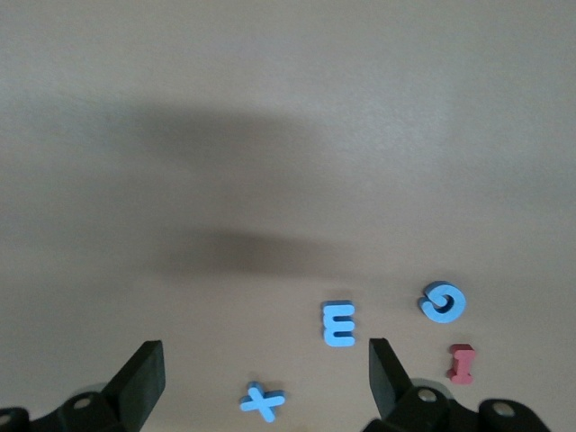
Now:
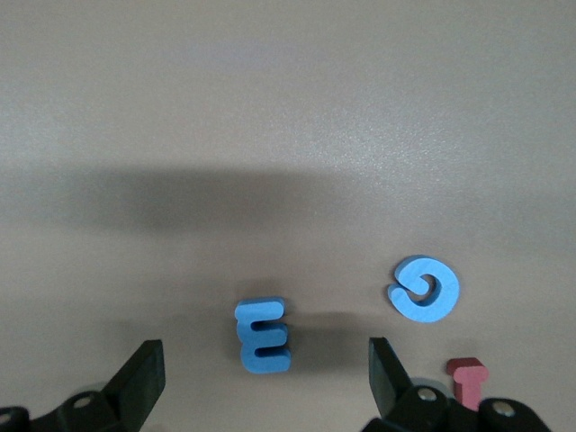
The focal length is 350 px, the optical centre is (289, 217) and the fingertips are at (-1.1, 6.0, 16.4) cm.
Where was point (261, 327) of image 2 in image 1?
[339, 319]
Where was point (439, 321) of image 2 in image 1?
[450, 322]
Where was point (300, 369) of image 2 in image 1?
[359, 345]
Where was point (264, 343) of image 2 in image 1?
[340, 329]
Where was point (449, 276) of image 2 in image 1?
[460, 297]
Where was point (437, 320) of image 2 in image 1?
[449, 322]
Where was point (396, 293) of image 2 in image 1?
[425, 304]
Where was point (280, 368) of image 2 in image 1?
[348, 344]
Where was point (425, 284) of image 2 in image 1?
[444, 300]
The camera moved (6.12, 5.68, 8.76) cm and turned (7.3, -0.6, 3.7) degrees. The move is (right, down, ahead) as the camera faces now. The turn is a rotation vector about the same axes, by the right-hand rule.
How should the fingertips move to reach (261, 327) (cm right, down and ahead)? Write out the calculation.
In image 1: (339, 319)
Lens distortion: small
With the camera's turn undone = (339, 319) rotated by (-7.3, 0.6, -3.7) degrees = (353, 366)
Disparity in x = 353 − 261 = 92 px
Pixels from centre = 353 − 289 = 64 px
Depth = (focal length × move right − pixels from centre × move ahead) / disparity = (350 × 6.12 − 64 × 8.76) / 92 = (2142 − 560.64) / 92 = 1581.36 / 92 = 17.2 cm
Right of the camera = (x − centre x) × depth / focal length = (261 − 289) × 17.2 / 350 = -1.4 cm
Down from the camera = (y − centre y) × depth / focal length = (327 − 217) × 17.2 / 350 = 5.4 cm
From the fingertips = (right, down, depth) − fingertips = (-1.4, 5.4, 17.2) − (-1.1, 6.0, 16.4) = (-0.3, -0.6, 0.8) cm
Would the fingertips close on that exact spot? maybe
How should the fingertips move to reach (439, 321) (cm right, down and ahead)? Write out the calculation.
In image 1: (450, 322)
Lens distortion: small
With the camera's turn undone = (450, 322) rotated by (-7.3, 0.6, -3.7) degrees = (470, 362)
Disparity in y = 362 − 321 = 41 px
Pixels from centre = 362 − 217 = 145 px
Depth = (focal length × move down − pixels from centre × move ahead) / disparity = (350 × 5.68 − 145 × 8.76) / 41 = (1988 − 1270.2) / 41 = 717.8 / 41 = 17.5 cm
Right of the camera = (x − centre x) × depth / focal length = (439 − 289) × 17.5 / 350 = 7.5 cm
Down from the camera = (y − centre y) × depth / focal length = (321 − 217) × 17.5 / 350 = 5.2 cm
From the fingertips = (right, down, depth) − fingertips = (7.5, 5.2, 17.5) − (-1.1, 6.0, 16.4) = (8.6, -0.8, 1.1) cm
Would the fingertips close on that exact spot? no
